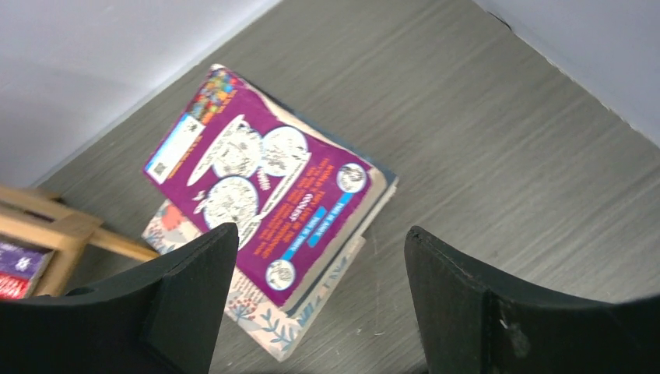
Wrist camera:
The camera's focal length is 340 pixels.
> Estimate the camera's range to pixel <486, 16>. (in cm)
Estimated at 35.1 centimeters.
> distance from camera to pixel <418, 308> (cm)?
That's 12.8 centimeters.
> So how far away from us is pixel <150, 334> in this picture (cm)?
About 7.7 centimeters from the camera.
